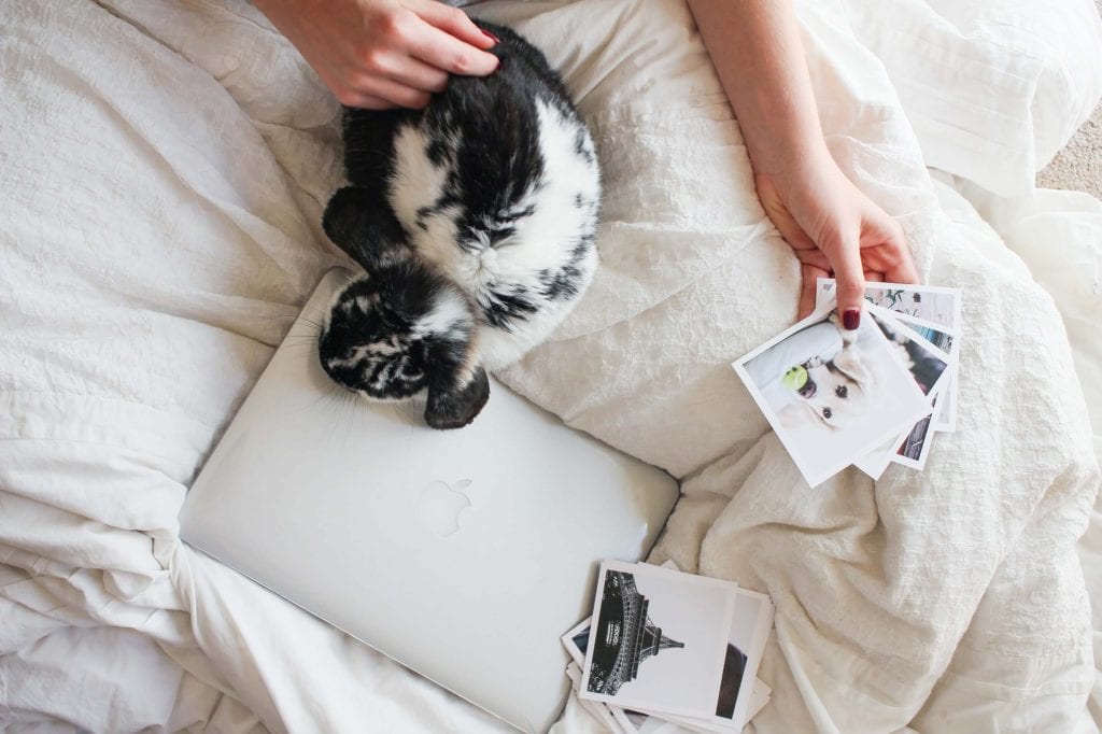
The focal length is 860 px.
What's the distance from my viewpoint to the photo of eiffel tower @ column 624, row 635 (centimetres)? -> 64.7 centimetres from the camera.
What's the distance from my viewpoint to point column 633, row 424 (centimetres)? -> 65.8 centimetres from the camera.
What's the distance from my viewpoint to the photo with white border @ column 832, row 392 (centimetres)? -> 62.6 centimetres from the camera.
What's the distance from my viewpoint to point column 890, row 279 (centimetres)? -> 64.4 centimetres from the camera.
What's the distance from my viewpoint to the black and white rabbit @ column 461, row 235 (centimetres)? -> 58.4 centimetres from the camera.
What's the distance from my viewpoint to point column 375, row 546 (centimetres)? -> 61.0 centimetres from the camera.
